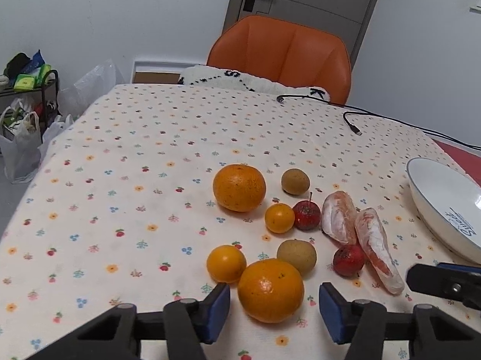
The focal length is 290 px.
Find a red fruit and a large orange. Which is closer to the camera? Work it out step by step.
Red fruit: at (350, 258), depth ≈ 20.4 cm
Large orange: at (271, 287), depth ≈ 15.1 cm
Depths: 15.1 < 20.4
Answer: large orange
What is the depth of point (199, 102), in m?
0.42
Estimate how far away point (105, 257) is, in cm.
17.0
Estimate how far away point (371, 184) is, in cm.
34.1
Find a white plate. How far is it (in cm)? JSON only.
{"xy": [452, 205], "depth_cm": 35.8}
